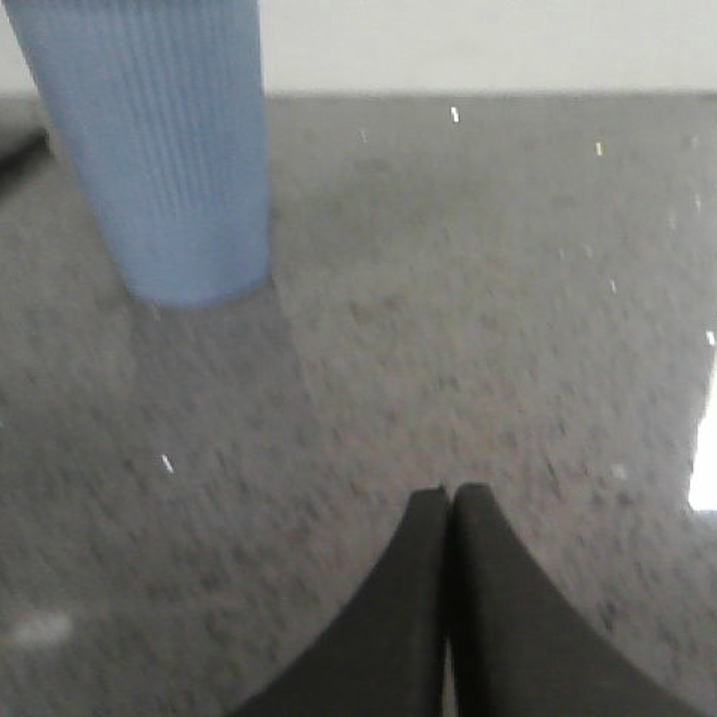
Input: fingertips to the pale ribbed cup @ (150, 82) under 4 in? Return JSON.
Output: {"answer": false}
